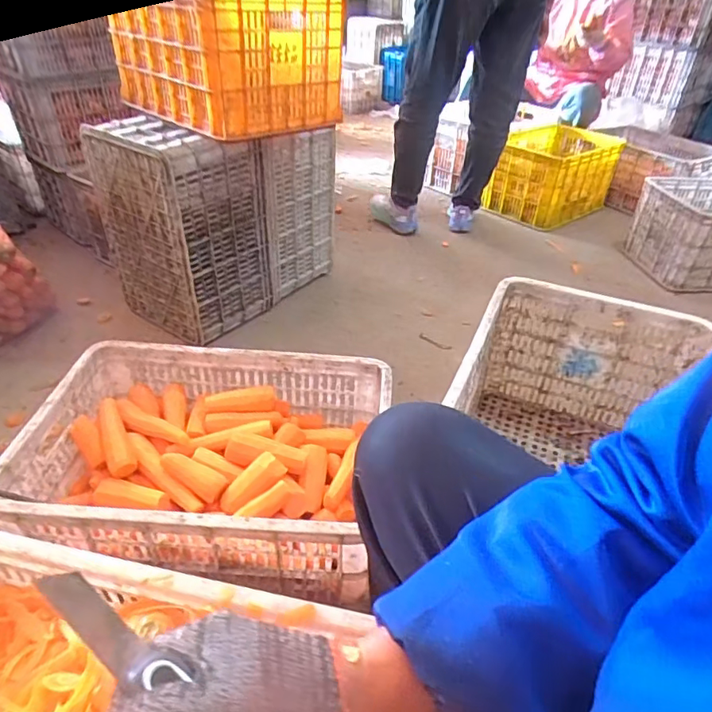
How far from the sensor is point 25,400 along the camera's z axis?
126.9 centimetres

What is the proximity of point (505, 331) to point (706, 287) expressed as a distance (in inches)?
41.32

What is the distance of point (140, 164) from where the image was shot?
125.3cm

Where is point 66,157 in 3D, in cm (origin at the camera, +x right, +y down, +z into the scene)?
(-107.9, -73.9, 195.6)

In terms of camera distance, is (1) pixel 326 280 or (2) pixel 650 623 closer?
(2) pixel 650 623

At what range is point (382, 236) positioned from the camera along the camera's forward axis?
2156mm

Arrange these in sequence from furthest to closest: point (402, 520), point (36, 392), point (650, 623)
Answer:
point (36, 392)
point (402, 520)
point (650, 623)

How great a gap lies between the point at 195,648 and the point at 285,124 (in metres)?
1.285

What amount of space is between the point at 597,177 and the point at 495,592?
2328 mm

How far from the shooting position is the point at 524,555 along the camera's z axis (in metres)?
0.320

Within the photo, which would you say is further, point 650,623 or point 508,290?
point 508,290

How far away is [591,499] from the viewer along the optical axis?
13.05 inches

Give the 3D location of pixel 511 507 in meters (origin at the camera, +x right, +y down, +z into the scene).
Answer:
(0.106, 0.103, 0.358)

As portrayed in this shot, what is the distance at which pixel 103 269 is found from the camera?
1.854 meters

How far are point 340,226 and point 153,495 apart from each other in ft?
5.396

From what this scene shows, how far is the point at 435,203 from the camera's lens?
2.544 meters

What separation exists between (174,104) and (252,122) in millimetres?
228

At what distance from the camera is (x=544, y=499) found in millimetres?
346

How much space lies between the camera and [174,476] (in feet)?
2.580

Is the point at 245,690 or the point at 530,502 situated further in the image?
the point at 530,502

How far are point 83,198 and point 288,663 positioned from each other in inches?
78.81

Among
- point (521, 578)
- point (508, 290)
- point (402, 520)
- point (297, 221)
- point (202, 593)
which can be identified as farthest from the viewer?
point (297, 221)

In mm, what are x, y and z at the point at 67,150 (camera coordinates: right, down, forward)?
(-1069, -762, 1948)
